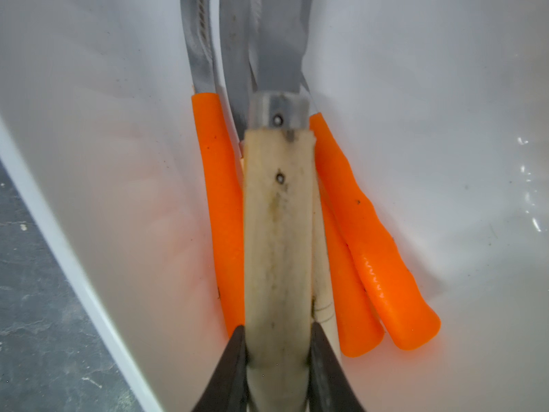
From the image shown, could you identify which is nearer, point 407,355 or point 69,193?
point 69,193

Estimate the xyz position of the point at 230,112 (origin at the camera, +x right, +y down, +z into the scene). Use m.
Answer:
(-0.026, -0.050, 0.134)

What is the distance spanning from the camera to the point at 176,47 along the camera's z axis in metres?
0.131

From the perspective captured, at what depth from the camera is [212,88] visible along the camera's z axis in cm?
13.1

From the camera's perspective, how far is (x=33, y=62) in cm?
8.7

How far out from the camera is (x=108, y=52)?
124mm

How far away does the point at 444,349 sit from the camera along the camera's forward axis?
5.44 inches

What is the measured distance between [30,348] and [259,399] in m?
0.210

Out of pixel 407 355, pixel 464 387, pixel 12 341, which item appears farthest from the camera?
pixel 12 341

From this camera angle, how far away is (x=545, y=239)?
0.468ft

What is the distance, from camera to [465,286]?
15.5 cm

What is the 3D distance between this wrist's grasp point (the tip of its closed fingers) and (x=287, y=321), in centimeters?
3.3

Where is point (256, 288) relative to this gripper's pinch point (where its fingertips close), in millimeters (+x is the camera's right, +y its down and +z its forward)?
(-7, -28, -28)

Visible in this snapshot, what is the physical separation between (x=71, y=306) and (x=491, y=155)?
0.974 ft

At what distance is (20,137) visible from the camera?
7.6cm

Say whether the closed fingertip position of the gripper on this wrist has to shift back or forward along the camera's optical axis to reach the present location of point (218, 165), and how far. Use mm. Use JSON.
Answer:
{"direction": "forward", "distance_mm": 37}

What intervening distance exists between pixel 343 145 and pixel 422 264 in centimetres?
9.4

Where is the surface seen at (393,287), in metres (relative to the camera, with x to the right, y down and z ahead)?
(0.070, 0.045, 0.136)

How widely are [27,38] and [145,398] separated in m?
0.135

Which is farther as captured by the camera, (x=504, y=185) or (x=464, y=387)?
(x=504, y=185)

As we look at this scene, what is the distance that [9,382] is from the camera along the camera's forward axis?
0.566 feet

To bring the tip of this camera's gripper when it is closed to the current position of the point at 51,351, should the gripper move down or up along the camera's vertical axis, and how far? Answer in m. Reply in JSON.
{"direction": "down", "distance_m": 0.048}

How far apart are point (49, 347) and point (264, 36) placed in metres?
0.241

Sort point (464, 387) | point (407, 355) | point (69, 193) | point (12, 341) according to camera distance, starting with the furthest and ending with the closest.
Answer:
1. point (12, 341)
2. point (407, 355)
3. point (464, 387)
4. point (69, 193)

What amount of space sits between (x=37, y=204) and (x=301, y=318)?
0.093m

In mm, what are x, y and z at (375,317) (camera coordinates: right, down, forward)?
(65, 67, 148)
